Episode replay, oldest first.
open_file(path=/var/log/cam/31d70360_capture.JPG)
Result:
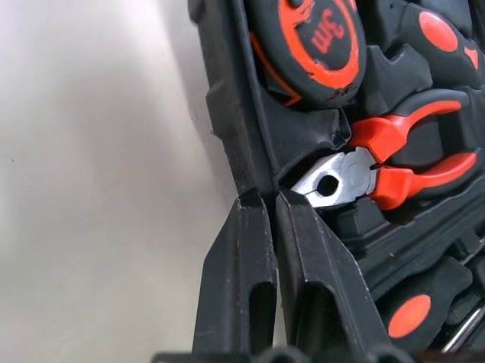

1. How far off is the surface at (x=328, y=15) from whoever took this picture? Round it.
approx. 10 centimetres
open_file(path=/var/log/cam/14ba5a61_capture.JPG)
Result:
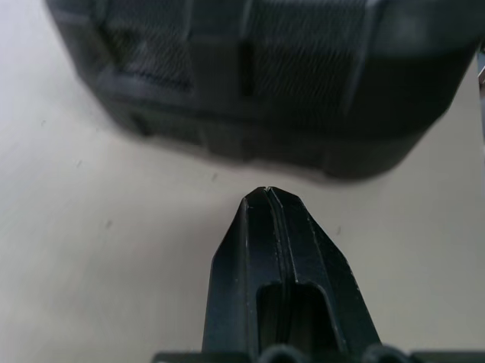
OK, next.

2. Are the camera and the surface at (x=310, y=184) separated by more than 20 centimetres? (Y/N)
N
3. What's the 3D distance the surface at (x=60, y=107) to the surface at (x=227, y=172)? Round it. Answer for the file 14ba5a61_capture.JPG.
approx. 7 centimetres
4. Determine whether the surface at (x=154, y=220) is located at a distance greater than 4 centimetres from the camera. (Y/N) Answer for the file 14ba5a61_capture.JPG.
Y
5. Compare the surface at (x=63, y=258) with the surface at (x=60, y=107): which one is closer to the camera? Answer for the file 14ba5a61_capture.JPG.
the surface at (x=63, y=258)
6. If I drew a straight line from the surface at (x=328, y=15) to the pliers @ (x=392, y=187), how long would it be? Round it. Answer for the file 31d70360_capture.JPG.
approx. 7 centimetres
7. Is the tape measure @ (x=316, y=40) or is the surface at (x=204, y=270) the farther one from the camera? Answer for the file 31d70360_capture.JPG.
the tape measure @ (x=316, y=40)
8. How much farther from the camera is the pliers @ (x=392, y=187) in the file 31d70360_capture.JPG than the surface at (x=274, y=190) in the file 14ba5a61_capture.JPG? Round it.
4 centimetres
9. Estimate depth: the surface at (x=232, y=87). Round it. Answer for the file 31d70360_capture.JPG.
approx. 9 centimetres
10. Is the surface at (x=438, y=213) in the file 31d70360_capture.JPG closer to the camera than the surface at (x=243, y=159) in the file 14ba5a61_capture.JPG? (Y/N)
N
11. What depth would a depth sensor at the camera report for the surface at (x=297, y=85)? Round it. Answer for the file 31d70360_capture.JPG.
approx. 10 centimetres
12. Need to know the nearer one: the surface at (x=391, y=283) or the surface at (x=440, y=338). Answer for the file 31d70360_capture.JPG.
the surface at (x=391, y=283)
